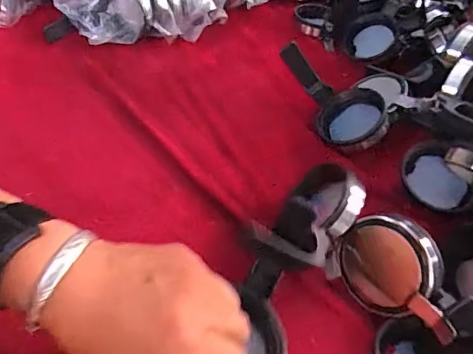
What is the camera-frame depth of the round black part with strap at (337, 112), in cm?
50.2
